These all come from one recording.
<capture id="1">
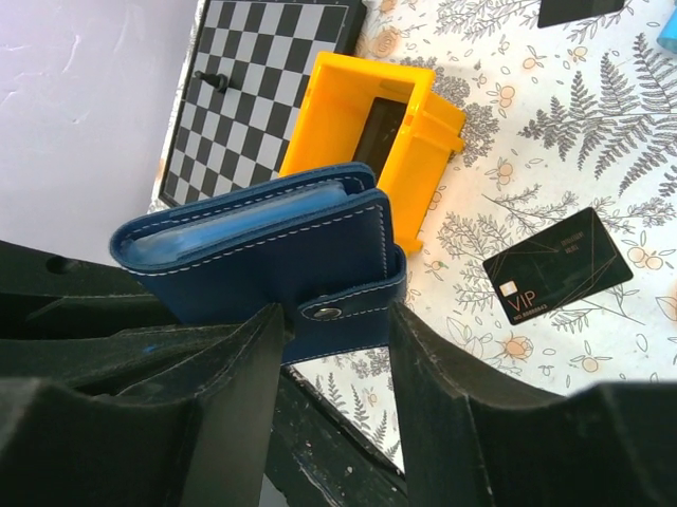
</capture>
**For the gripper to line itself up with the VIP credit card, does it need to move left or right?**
right

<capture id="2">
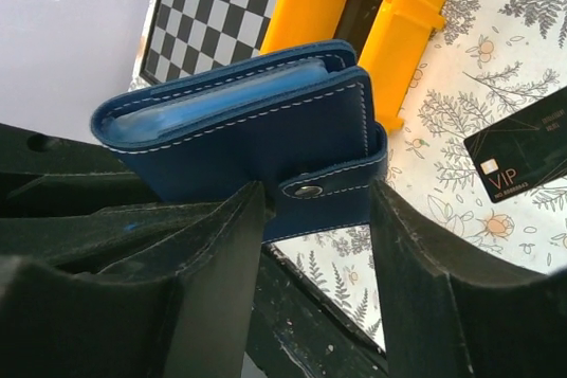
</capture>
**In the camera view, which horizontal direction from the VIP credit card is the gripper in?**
left

